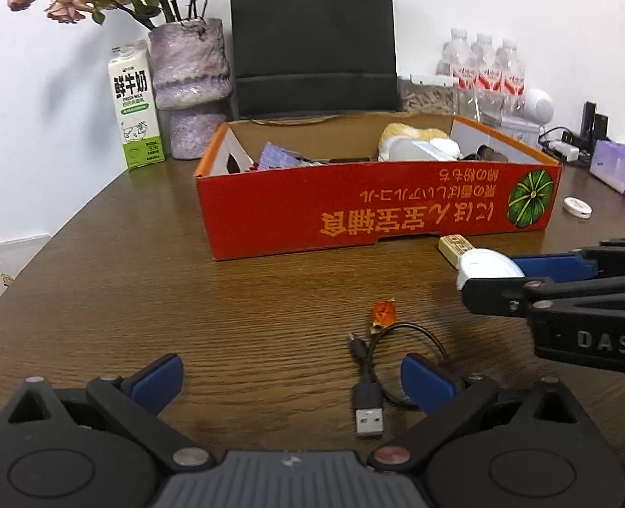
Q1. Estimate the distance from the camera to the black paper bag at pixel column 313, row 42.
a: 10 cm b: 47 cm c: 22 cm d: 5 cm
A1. b

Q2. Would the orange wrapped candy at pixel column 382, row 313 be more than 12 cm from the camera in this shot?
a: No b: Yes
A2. b

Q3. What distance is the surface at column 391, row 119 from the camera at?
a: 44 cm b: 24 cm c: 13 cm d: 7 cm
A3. a

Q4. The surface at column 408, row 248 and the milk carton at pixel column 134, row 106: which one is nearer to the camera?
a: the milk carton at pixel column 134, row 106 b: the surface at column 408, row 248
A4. b

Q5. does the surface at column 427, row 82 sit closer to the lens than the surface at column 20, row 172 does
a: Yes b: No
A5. a

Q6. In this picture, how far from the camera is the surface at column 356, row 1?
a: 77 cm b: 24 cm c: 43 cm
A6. c

